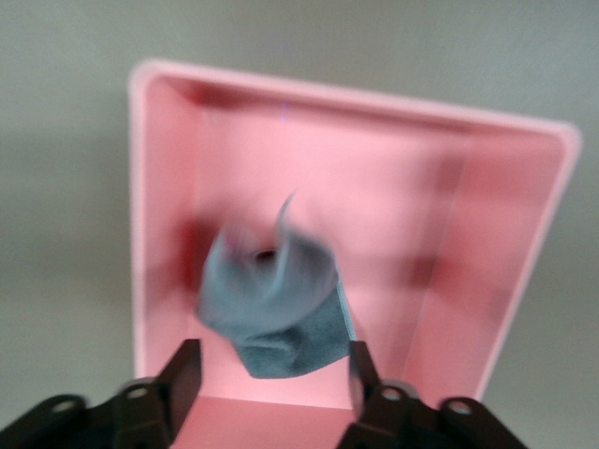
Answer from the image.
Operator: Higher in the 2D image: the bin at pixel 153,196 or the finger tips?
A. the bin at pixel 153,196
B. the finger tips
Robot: A.
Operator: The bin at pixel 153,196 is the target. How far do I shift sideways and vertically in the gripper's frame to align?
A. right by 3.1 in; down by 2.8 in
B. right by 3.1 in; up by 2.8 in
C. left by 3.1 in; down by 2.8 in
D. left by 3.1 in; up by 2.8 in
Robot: D.
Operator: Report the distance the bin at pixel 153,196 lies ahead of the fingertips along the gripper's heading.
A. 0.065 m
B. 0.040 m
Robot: A.
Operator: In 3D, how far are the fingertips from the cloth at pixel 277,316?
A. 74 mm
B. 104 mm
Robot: B.
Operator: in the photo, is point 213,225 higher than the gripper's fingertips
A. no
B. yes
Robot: B.
